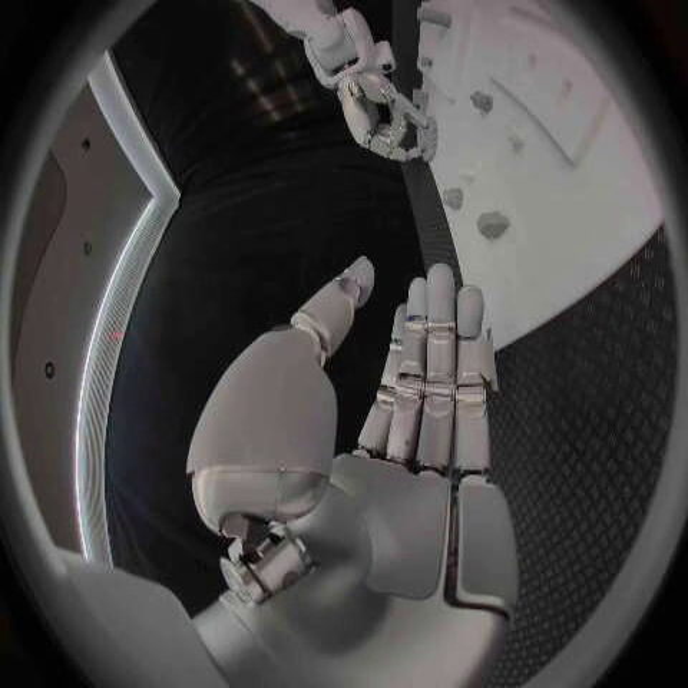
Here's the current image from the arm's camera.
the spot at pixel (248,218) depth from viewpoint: 110.6 centimetres
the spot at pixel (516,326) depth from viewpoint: 13.1 centimetres
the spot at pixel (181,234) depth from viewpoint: 116.9 centimetres
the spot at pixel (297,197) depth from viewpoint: 110.1 centimetres
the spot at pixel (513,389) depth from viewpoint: 13.9 centimetres
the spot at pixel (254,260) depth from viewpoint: 92.9 centimetres
